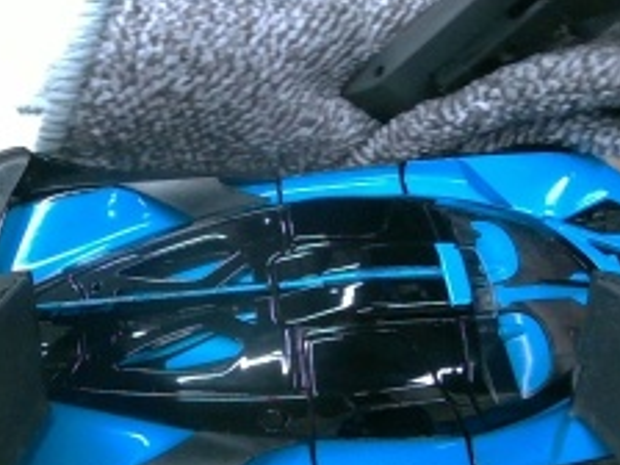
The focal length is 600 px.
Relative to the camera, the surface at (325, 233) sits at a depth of 10.4 centimeters.
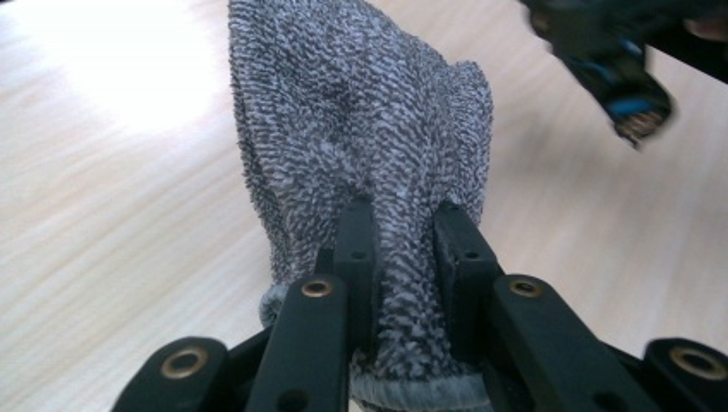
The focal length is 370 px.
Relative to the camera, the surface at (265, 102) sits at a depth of 10.3 centimeters.
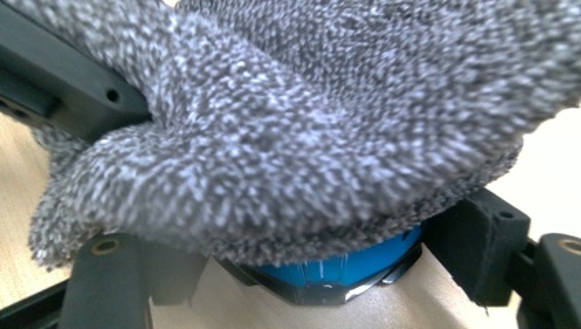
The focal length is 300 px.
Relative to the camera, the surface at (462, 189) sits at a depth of 7.1 centimeters.
